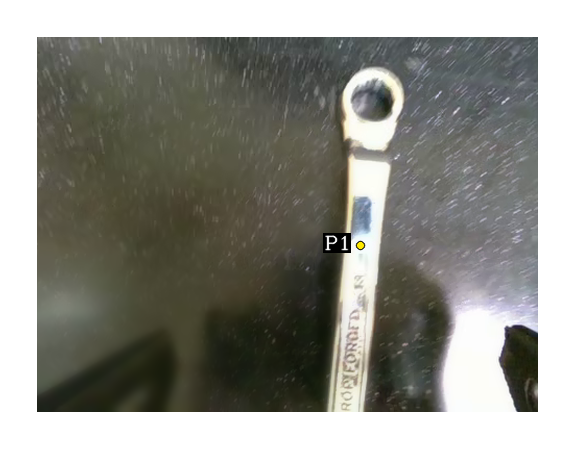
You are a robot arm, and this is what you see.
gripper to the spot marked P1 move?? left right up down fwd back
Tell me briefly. Looks like 0.8 cm right, 1.4 cm up and 3.6 cm forward.
